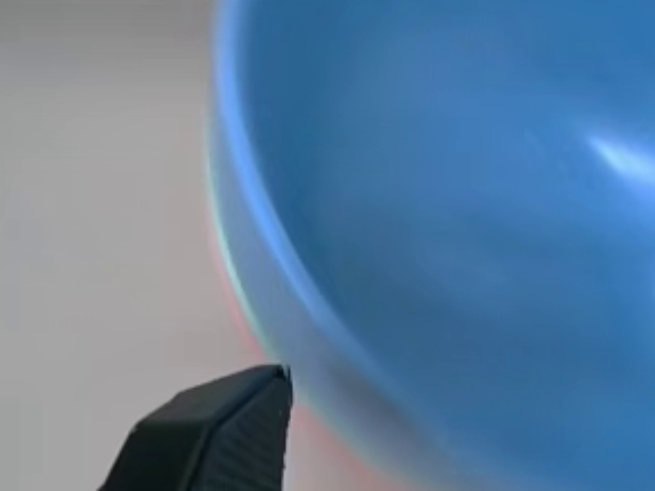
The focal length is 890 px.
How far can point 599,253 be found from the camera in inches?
7.64

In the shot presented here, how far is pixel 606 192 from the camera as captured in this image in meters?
0.20

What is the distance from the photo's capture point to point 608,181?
0.651ft

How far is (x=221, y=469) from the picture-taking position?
76mm

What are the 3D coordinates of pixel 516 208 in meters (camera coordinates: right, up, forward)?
(0.042, 0.008, 0.194)

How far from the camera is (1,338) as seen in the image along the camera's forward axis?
216 millimetres

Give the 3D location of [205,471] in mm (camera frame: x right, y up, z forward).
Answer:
(-10, -18, 73)

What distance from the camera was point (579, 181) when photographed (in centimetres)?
19.8

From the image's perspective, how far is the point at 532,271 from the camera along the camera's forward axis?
0.623ft

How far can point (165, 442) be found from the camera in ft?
0.25

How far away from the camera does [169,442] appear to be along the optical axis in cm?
7.6
